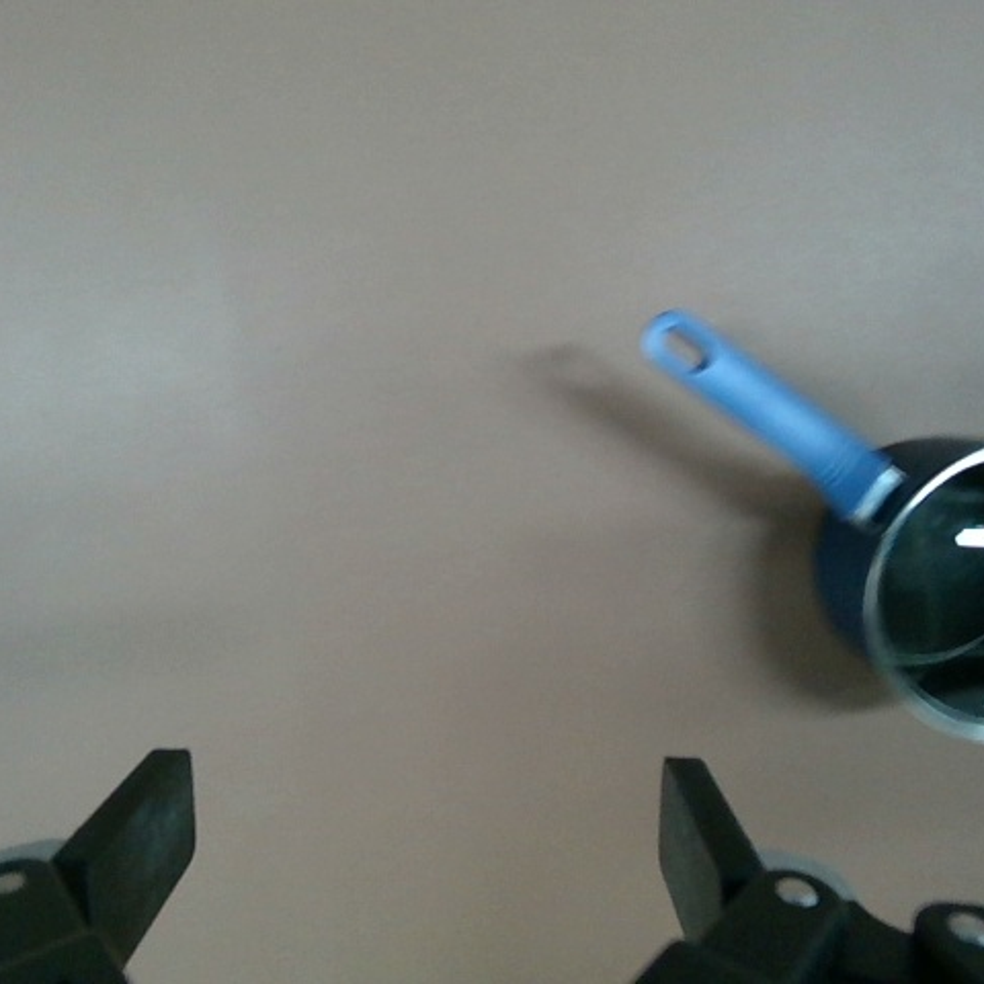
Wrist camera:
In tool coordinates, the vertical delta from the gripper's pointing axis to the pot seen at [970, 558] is 2 mm up.
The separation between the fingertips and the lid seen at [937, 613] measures 426 mm.
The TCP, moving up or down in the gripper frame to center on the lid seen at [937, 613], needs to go 34 mm down.
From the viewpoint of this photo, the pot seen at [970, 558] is 462 mm away.
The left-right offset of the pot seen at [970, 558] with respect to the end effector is 299 mm to the right.
